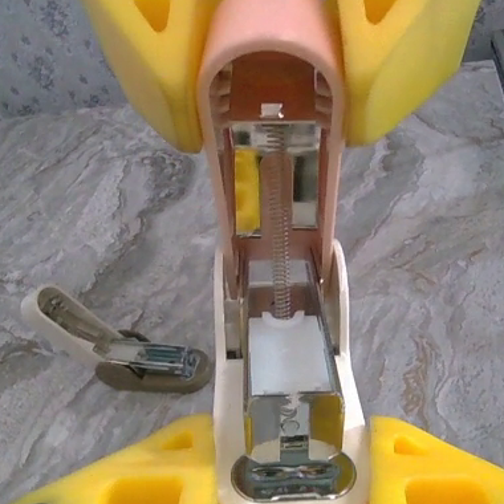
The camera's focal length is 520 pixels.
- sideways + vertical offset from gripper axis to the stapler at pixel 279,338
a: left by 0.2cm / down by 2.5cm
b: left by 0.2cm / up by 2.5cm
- b: left by 0.2cm / up by 2.5cm
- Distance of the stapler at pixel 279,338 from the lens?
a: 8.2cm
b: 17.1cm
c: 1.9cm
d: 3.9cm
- a: 8.2cm
